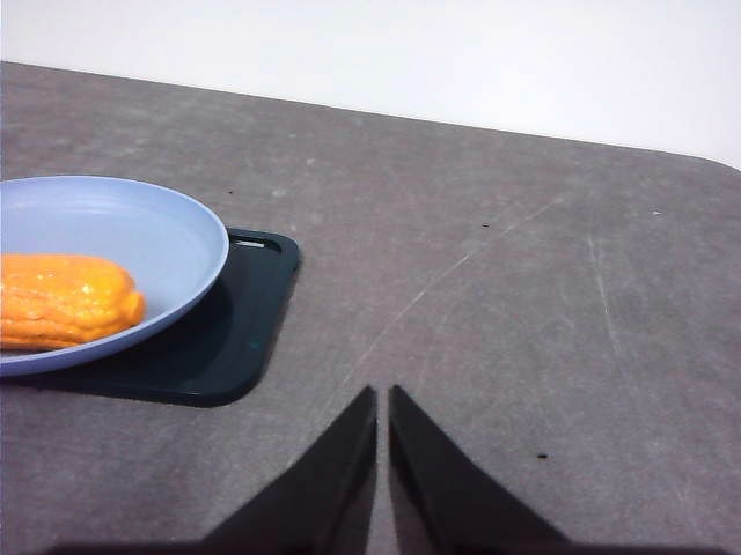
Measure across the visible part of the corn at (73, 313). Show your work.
Actual size ≈ 4.6 cm
Edges: (73, 254), (73, 346)
Size in the image = 346 - 254 = 92 px
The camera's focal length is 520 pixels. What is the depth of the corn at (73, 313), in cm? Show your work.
Distance = focal length × actual size / size in the image = 520 × 4.6 / 92 = 26.0 cm
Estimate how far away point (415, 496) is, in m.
0.080
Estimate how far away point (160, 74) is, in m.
0.662
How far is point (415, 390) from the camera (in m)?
0.290
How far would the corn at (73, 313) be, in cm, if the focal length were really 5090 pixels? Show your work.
Distance = focal length × actual size / size in the image = 5090 × 4.6 / 92 = 254.5 cm
